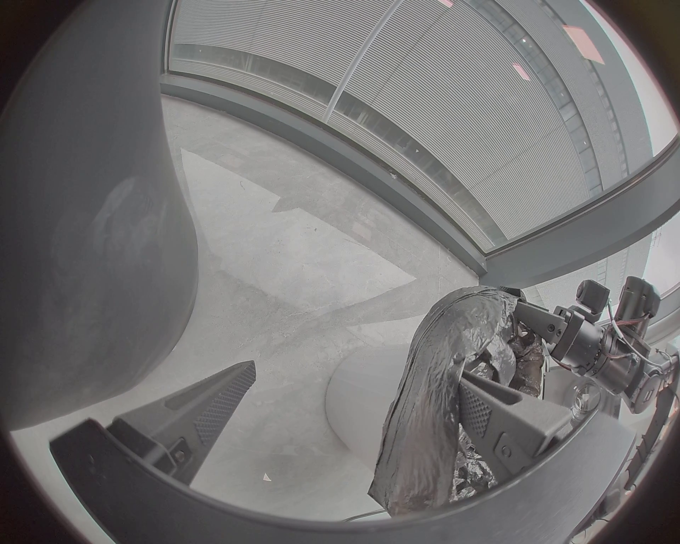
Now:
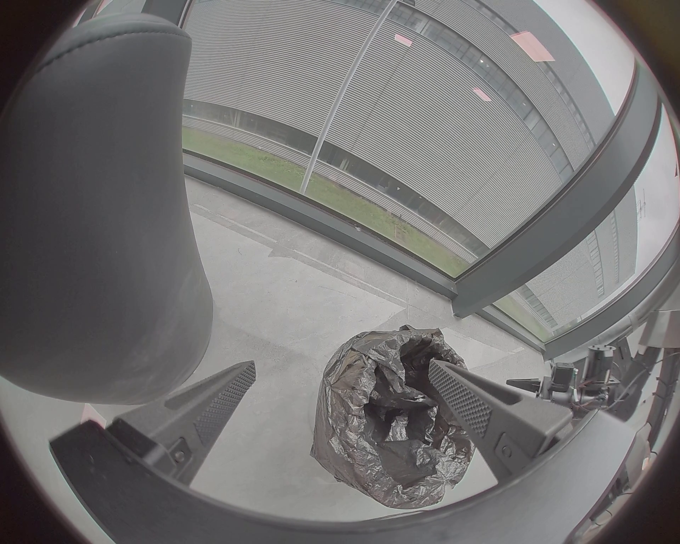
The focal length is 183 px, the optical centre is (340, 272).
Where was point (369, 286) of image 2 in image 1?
[401, 247]
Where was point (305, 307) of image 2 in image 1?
[325, 265]
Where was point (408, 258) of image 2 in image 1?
[444, 221]
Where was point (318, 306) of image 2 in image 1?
[342, 264]
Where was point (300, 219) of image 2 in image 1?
[323, 154]
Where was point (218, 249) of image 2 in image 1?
[214, 181]
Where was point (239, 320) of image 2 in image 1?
[236, 277]
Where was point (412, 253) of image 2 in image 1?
[448, 216]
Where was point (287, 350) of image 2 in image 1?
[300, 322]
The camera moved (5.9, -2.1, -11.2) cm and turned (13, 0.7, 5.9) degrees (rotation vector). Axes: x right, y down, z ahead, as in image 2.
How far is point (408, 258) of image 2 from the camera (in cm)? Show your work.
Same point in image 1: (444, 221)
Lens distortion: too large to triangulate
Depth by eye ≈ 69.6 cm
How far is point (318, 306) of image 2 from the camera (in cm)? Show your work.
Same point in image 1: (342, 264)
Lens distortion: small
With the camera's turn undone = (342, 264) rotated by (-13, -0.7, -5.9) degrees = (341, 306)
Shift in x = 341 - 318 = 23 px
Pixels from centre = 341 - 340 = 1 px
Depth = (focal length × move right - pixels from centre × move ahead) / shift = (183 × 5.9 - 1 × (-11.2)) / 23 = (1079.7 - (-11.2)) / 23 = 1090.9 / 23 = 47.4 cm
